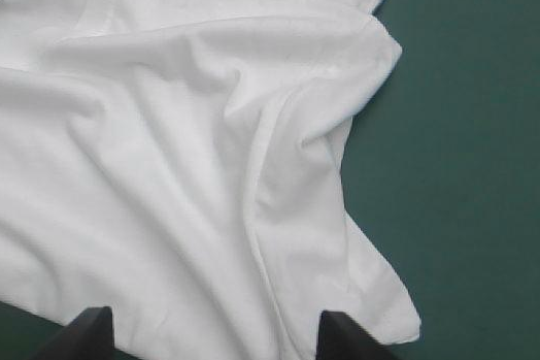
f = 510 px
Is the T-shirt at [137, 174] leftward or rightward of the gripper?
left
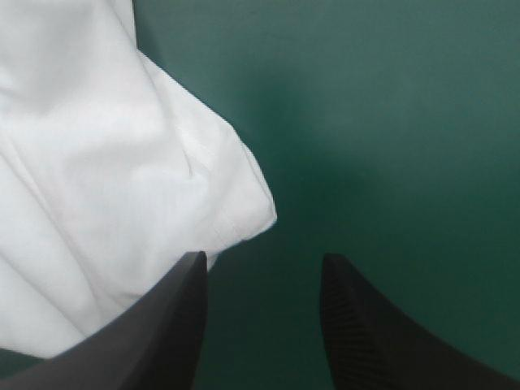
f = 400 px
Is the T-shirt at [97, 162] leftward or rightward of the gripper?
left
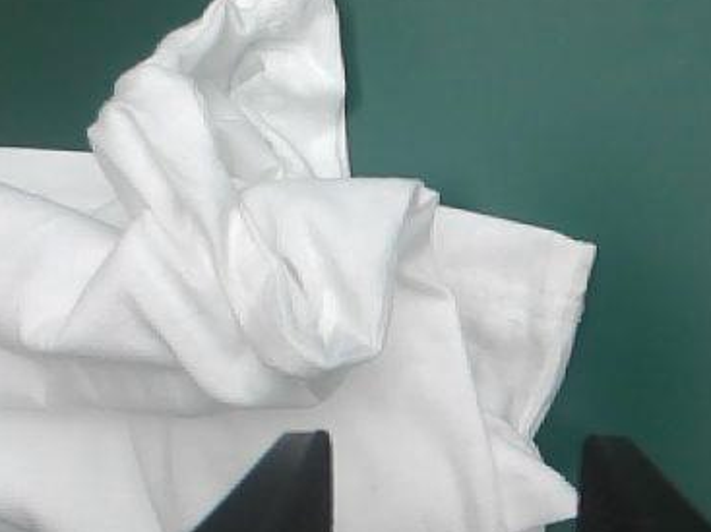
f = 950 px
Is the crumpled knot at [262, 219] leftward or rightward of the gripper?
left
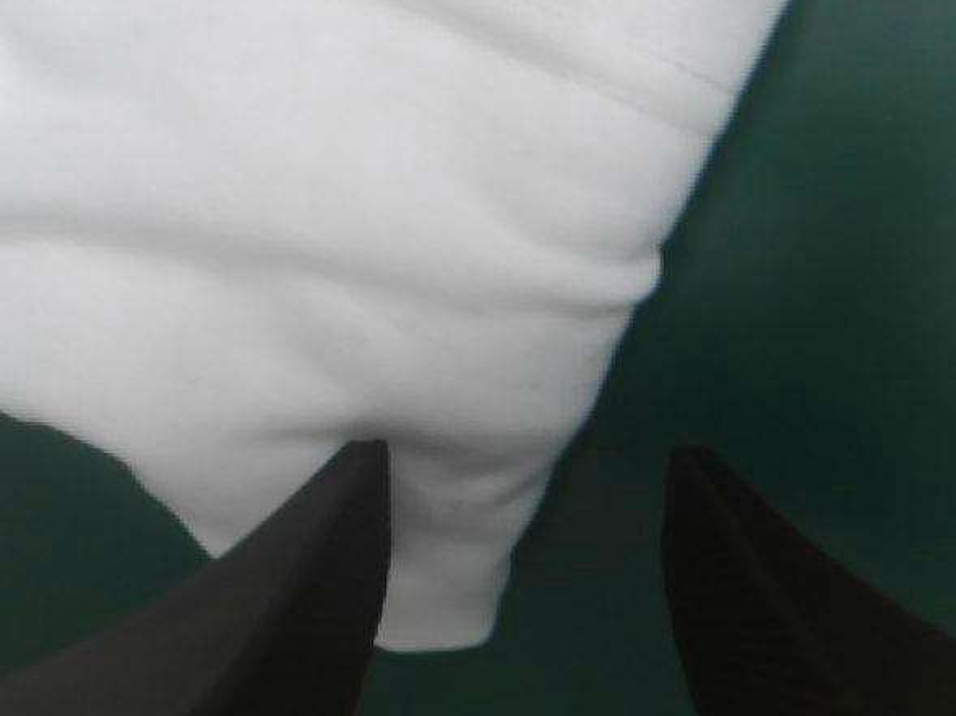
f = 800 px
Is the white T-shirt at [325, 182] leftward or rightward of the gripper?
left
